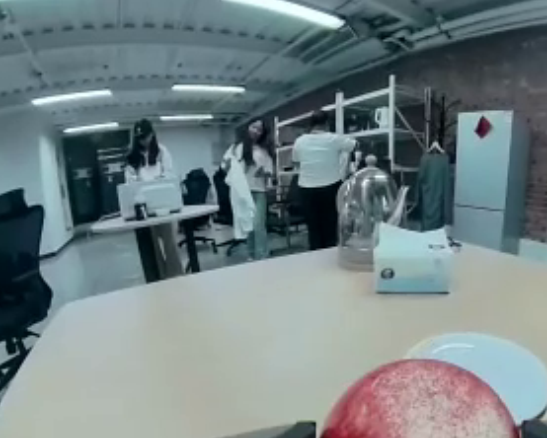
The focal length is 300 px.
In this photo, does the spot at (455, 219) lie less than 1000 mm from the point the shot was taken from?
No
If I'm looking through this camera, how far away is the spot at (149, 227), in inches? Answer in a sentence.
From the lens, the spot at (149, 227) is about 99.6 in away.
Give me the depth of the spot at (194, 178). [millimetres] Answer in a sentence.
The distance from the camera to the spot at (194, 178) is 4748 mm.
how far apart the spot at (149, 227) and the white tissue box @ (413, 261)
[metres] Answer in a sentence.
The real-world distance between the spot at (149, 227) and the white tissue box @ (413, 261) is approximately 2.410 m.
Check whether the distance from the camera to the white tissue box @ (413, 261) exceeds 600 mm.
No
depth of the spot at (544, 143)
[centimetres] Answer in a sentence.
The distance from the camera to the spot at (544, 143) is 197.4 cm.
